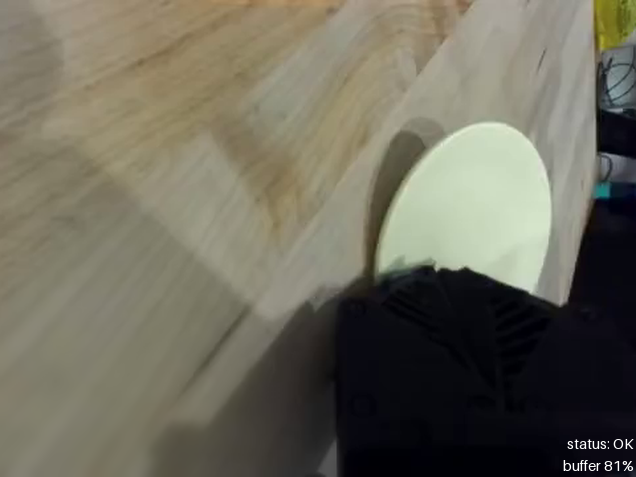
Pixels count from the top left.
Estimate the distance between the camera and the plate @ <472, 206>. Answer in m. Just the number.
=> 0.209
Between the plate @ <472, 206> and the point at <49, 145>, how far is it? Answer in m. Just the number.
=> 0.167
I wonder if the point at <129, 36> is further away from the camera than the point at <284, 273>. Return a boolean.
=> False
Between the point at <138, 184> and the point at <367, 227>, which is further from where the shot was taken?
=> point at <367, 227>
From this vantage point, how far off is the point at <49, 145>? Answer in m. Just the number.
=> 0.089
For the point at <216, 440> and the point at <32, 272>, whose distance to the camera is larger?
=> point at <216, 440>
